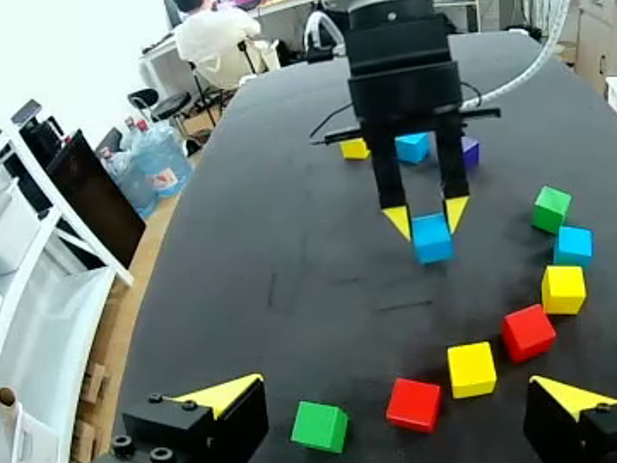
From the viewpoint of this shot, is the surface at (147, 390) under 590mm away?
yes

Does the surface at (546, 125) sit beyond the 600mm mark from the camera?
no

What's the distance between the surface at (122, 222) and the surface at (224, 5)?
1722mm

